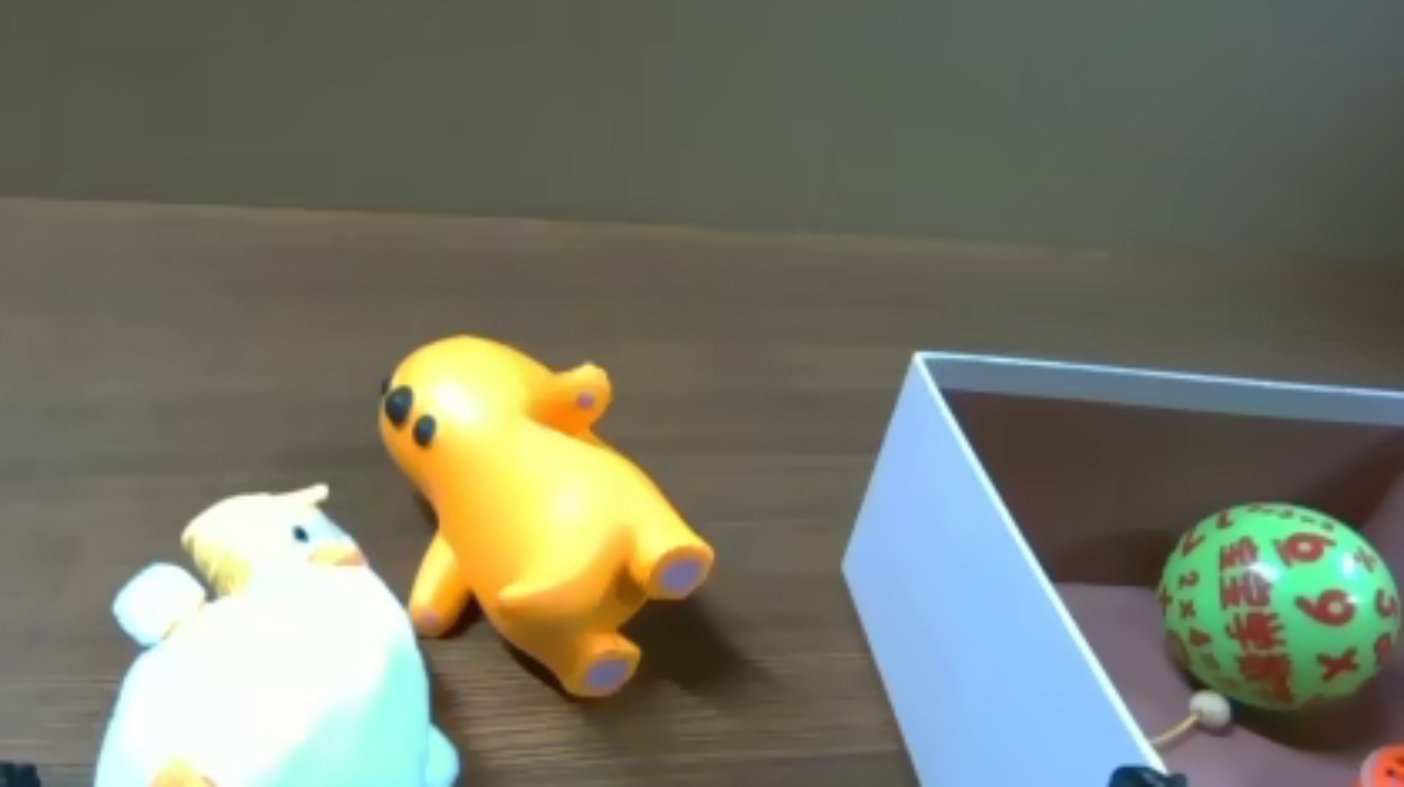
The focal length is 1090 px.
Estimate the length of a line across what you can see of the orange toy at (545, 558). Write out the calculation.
True span: about 13.0 cm
Edges: (419, 350), (622, 684)
Span in pixels = sqrt((622 - 419)^2 + (684 - 350)^2) = 391 px
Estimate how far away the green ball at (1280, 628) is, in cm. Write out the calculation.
True span: about 6.3 cm
Edges: (1280, 504), (1280, 708)
Span in pixels = 708 - 504 = 204 px
Depth = focal length * true span / span in pixels = 1090 * 6.3 / 204 = 33.7 cm
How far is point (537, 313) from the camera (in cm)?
53.2
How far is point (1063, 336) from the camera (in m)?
0.580
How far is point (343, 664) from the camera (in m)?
0.239
